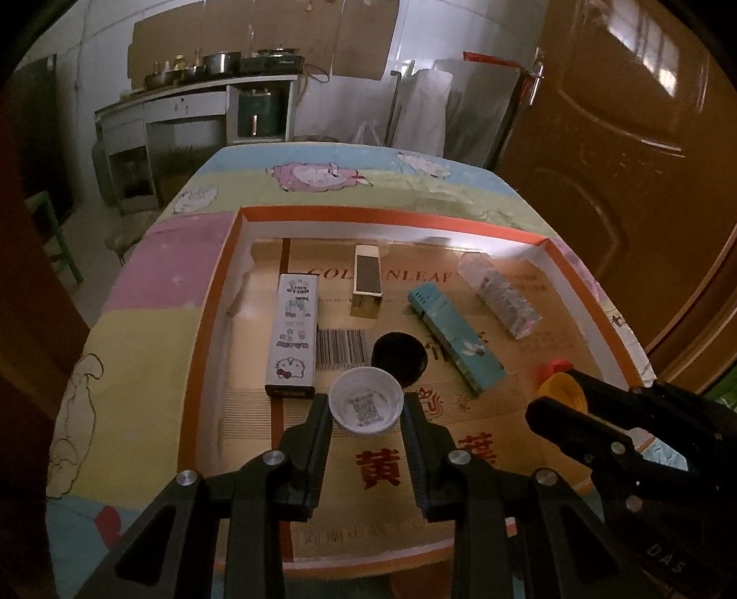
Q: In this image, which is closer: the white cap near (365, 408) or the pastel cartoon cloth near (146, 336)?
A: The white cap
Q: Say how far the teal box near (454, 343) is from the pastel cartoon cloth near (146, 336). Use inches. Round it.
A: Roughly 8in
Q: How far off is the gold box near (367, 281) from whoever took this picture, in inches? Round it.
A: Roughly 7in
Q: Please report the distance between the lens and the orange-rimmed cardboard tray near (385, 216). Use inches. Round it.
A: Roughly 9in
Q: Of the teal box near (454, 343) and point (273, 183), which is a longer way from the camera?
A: Point (273, 183)
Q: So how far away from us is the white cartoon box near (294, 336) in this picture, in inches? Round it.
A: Roughly 6in
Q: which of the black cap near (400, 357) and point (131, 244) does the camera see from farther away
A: Point (131, 244)
